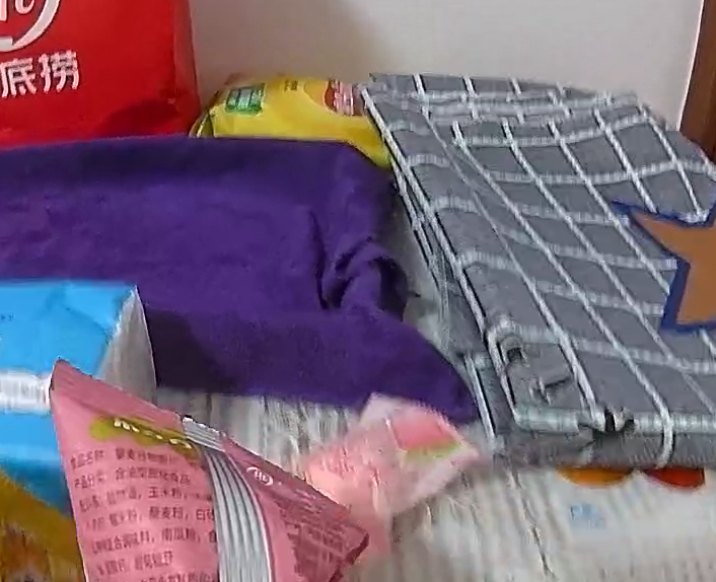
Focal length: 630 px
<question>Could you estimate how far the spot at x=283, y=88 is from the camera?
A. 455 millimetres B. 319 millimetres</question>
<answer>A</answer>
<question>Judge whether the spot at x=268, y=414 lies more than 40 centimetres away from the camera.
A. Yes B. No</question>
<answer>B</answer>
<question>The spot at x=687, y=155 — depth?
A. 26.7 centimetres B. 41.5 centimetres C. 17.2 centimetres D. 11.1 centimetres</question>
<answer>B</answer>
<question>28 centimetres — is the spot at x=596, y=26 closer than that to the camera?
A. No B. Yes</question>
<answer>A</answer>
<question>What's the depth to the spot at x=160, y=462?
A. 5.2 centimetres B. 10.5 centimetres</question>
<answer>B</answer>
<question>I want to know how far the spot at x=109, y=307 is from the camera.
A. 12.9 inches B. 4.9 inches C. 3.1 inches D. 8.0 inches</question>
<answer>D</answer>
